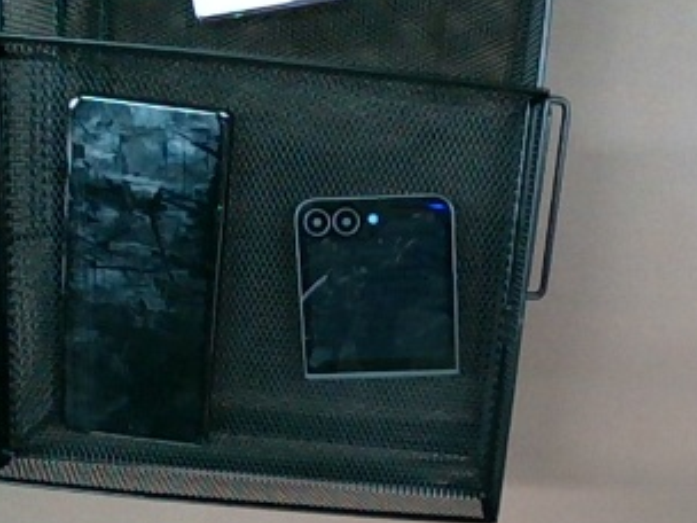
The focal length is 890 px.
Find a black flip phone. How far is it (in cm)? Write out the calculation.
Pixel: (374, 258)
Edge pixels: (374, 199), (379, 375)
Apparent size = √((379 - 374)² + (375 - 199)²) = 176 px
Real size ≈ 8.0 cm
Depth = focal length × real size / apparent size = 890 × 8.0 / 176 = 40.5 cm
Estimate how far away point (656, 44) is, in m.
0.512
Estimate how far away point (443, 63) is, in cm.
51.3
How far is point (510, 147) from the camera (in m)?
0.401
